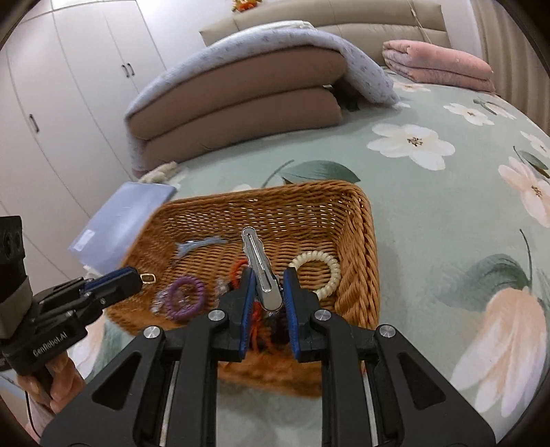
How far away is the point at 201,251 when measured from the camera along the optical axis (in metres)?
0.277

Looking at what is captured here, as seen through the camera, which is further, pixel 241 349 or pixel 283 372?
pixel 283 372

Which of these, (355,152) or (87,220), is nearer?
(355,152)

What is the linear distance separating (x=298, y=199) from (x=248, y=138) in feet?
1.223

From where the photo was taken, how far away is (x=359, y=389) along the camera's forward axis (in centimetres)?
4.3

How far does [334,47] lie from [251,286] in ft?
1.779

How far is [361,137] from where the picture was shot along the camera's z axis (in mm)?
403

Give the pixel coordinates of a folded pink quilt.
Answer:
[437,65]

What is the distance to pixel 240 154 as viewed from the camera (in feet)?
1.633

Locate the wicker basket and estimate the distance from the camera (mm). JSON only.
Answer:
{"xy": [357, 248], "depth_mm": 164}

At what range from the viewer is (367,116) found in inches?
18.79

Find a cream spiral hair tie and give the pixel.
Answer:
(317,275)

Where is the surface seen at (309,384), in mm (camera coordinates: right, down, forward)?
(25, 100, 99)

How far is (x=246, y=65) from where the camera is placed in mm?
414

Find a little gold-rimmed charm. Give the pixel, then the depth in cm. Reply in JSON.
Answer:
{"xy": [148, 277], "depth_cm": 25.2}

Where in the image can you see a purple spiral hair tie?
(183,297)

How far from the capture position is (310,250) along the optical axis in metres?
0.230

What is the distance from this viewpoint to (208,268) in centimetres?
25.0

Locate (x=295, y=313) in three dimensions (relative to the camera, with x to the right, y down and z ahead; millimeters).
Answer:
(11, 39, 83)

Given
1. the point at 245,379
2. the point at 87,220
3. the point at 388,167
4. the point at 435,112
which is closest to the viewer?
the point at 245,379

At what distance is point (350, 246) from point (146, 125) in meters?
0.628

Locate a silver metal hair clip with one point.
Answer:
[258, 271]

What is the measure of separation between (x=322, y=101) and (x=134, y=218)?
0.509m
